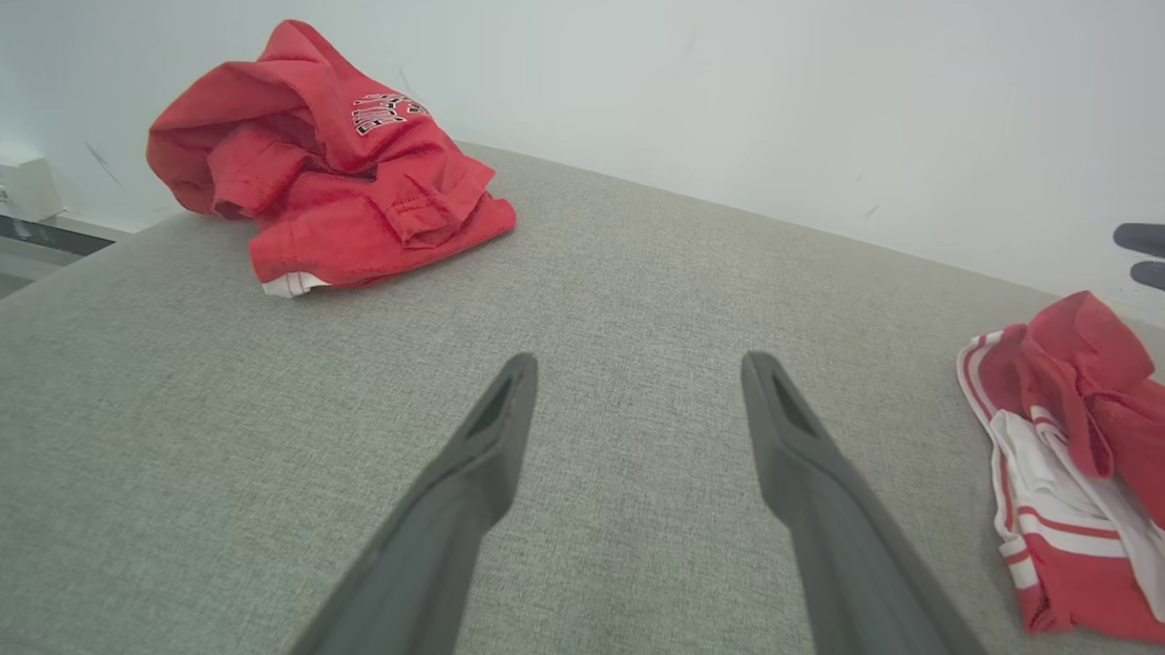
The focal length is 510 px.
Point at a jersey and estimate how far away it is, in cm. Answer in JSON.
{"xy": [328, 164], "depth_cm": 27.7}
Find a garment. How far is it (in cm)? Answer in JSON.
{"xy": [1105, 478], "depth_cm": 23.6}
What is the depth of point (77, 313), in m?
0.241
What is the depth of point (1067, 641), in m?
0.202
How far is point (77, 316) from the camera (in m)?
0.238
